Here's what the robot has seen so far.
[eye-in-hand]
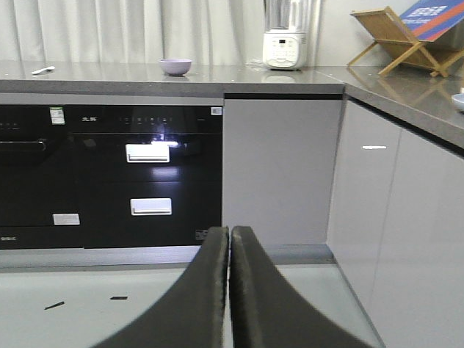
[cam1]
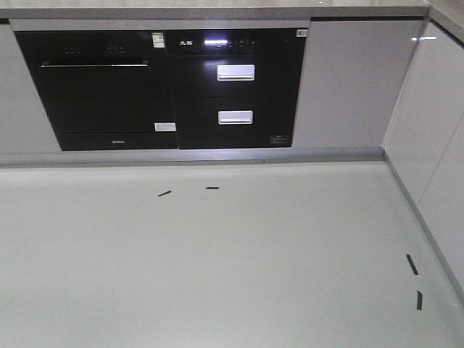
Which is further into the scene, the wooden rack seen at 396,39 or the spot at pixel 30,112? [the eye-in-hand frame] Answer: wooden rack seen at 396,39
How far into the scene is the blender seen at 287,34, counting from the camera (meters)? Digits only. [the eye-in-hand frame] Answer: 1.63
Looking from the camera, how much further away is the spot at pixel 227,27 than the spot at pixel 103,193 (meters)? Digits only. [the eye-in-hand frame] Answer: 0.43
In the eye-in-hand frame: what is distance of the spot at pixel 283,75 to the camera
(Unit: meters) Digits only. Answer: 1.55
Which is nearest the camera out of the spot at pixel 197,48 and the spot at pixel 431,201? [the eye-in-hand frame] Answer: spot at pixel 431,201
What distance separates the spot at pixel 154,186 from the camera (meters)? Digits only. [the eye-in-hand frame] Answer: 1.42
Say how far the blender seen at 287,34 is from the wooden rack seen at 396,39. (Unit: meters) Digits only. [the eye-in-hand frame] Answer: 0.46
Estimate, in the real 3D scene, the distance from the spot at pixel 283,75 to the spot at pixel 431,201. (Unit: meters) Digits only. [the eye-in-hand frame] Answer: 0.88
